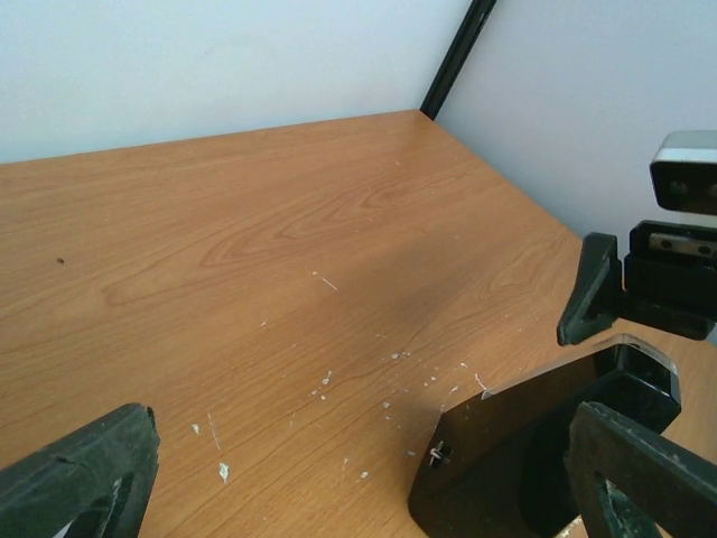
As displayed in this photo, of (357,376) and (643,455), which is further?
(357,376)

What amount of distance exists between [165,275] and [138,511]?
354 mm

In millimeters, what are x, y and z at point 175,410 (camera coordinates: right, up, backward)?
(-137, -107, -332)

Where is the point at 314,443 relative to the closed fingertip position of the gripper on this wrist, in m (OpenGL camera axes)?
(-0.034, -0.105, -0.257)

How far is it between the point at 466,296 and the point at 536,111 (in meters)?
0.442

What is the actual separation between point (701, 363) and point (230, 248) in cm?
66.6

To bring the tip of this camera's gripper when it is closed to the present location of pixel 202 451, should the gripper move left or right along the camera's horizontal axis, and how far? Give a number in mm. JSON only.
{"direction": "left", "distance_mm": 113}

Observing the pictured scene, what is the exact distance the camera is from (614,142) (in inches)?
28.09

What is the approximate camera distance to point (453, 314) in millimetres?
513

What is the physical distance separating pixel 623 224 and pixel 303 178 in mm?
550

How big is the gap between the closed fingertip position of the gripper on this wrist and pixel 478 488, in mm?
238

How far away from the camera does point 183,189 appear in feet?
1.632

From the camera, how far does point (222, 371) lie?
367 mm

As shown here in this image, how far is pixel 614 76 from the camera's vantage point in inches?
27.06

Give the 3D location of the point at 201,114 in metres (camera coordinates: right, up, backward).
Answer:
(-0.198, 0.200, -0.562)

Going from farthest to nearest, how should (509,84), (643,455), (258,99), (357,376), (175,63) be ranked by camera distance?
1. (509,84)
2. (258,99)
3. (175,63)
4. (357,376)
5. (643,455)

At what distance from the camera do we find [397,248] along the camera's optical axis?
0.559 metres

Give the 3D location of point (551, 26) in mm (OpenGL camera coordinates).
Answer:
(329, 408, -726)

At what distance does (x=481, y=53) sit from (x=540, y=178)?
0.858 feet

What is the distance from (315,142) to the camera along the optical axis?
665mm

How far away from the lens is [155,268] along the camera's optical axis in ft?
1.354

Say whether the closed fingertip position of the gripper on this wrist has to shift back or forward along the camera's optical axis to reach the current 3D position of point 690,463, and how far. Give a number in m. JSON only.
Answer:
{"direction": "back", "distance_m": 0.031}

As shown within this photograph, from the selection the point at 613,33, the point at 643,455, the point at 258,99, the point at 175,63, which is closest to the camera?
the point at 643,455

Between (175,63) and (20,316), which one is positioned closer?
(20,316)

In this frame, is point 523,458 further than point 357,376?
No

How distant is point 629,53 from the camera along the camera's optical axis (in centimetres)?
66.5

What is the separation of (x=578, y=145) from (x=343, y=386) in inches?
24.45
